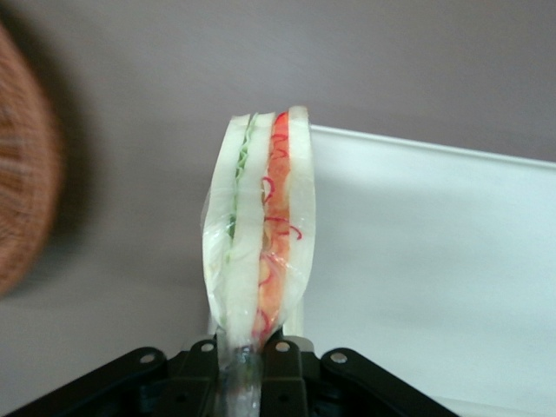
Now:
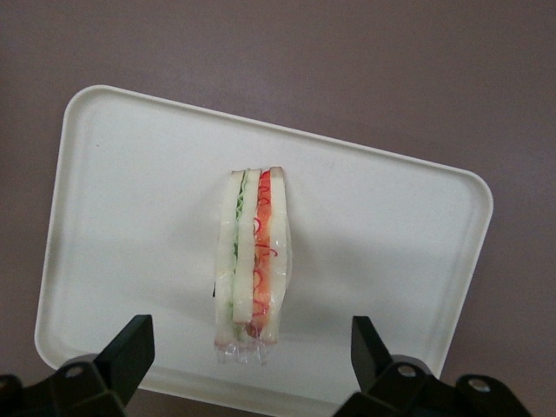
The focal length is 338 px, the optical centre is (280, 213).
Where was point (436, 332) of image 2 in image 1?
out of view
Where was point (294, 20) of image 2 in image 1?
[466, 27]
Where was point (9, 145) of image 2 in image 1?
[168, 182]
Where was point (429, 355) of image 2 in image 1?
out of view
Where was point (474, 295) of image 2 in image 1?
out of view
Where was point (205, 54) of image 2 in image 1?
[366, 73]
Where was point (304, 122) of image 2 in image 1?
[471, 138]
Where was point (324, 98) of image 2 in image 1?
[494, 111]
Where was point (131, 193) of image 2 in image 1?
hidden
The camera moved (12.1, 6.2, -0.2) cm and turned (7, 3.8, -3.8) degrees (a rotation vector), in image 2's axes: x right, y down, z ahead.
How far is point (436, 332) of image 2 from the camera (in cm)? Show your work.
In image 1: out of view, so can't triangulate
Depth by eye ~ 31.8 cm
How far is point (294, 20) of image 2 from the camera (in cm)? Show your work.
In image 1: (466, 27)
Lens distortion: small
With the camera's turn undone = (466, 27) rotated by (-7, -3.8, 3.8) degrees = (438, 93)
Shift in x = 438 - 294 = 144 px
Pixels from centre = 438 - 280 = 158 px
Depth = (focal length * move right - pixels from centre * move ahead) / shift = (338 * 12.1 - 158 * (-0.2)) / 144 = (4089.8 - (-31.6)) / 144 = 4121.4 / 144 = 28.6 cm
